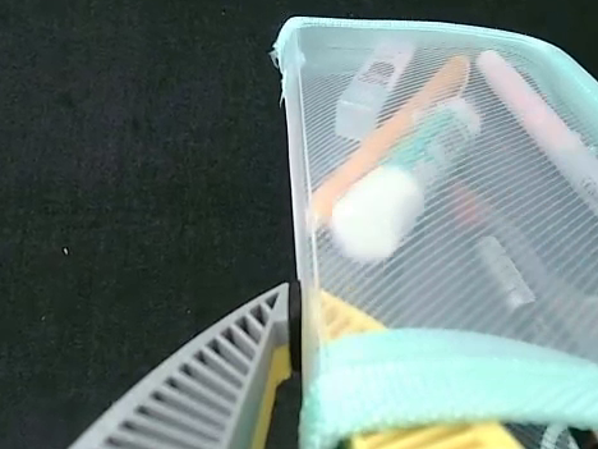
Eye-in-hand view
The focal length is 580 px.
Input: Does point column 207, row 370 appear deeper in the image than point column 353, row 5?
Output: no
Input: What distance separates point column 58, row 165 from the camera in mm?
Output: 301
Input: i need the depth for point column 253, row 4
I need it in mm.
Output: 317
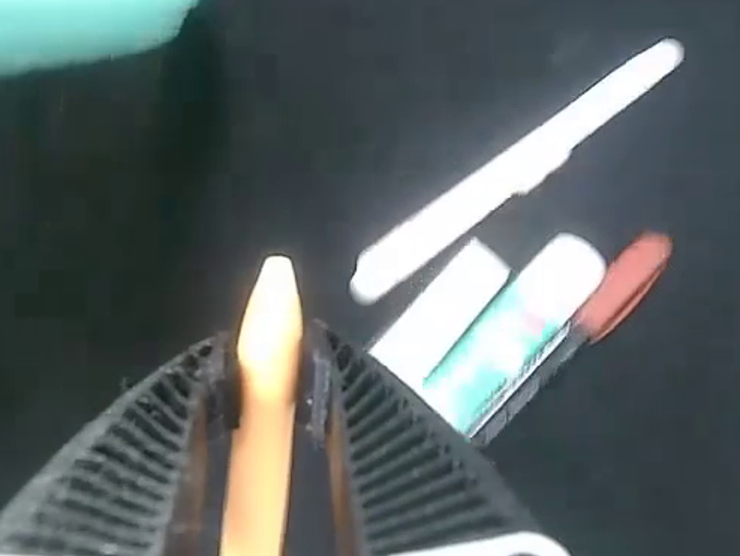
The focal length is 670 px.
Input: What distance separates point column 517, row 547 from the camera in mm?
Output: 81
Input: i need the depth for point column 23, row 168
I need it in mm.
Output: 200
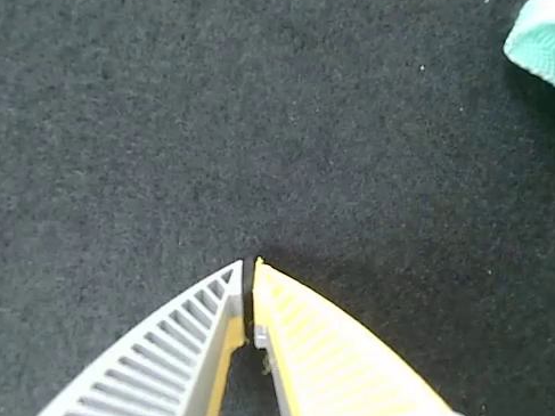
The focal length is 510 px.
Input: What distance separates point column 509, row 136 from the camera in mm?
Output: 167
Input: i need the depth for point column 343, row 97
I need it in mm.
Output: 170
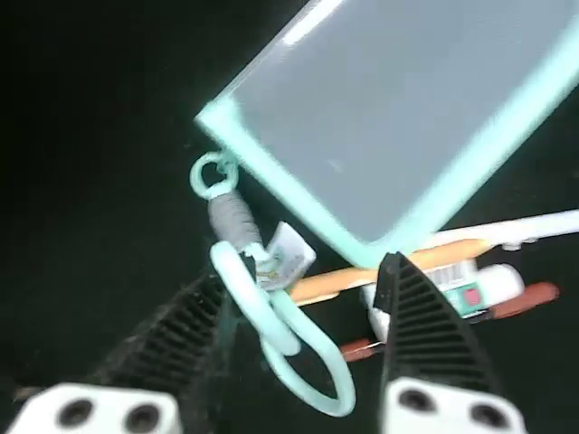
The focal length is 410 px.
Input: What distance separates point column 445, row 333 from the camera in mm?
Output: 96
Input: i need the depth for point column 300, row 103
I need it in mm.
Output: 204
